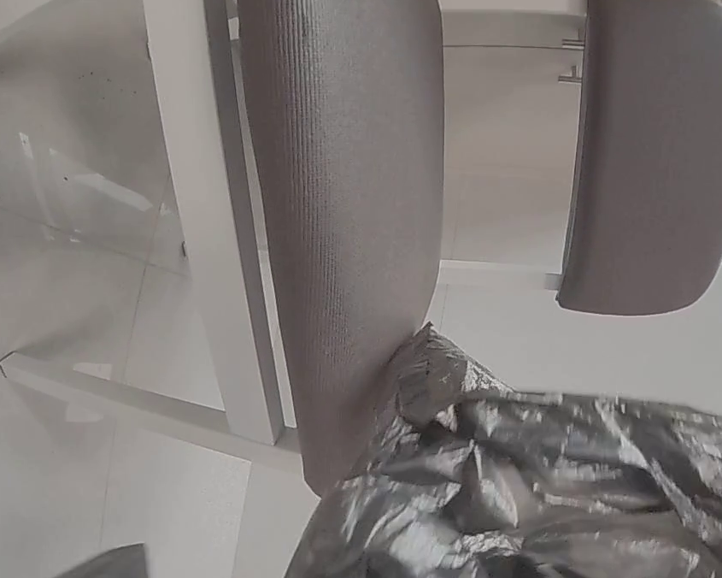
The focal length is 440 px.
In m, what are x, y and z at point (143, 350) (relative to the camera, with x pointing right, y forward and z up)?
(-0.354, 0.662, -0.095)

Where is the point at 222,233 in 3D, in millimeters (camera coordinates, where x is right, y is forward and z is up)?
(-74, 232, 31)

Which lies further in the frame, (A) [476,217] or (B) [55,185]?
(A) [476,217]

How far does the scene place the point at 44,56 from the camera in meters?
0.437

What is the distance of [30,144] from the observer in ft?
1.452

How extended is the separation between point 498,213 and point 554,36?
1.503ft

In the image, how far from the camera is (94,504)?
570 millimetres

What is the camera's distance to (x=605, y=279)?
0.506 meters

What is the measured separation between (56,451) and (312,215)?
1.875ft

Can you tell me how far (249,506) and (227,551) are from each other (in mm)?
128

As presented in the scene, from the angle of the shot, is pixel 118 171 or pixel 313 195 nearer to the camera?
pixel 313 195

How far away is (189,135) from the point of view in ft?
0.702

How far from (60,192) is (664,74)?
719 millimetres

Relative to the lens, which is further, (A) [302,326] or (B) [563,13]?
(B) [563,13]

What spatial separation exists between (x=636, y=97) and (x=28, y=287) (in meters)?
0.733

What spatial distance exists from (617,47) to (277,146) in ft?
1.406

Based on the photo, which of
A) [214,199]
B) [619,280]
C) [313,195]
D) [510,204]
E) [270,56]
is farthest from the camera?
[510,204]

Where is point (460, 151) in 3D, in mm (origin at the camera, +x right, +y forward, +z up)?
(216, 939, 297)

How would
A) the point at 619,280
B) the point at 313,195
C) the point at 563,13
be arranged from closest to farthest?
the point at 313,195 → the point at 563,13 → the point at 619,280

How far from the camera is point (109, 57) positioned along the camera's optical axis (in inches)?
20.94

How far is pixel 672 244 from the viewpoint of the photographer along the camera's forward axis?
1.539 ft

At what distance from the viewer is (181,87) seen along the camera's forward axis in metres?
0.204

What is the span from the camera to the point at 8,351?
1.426 feet
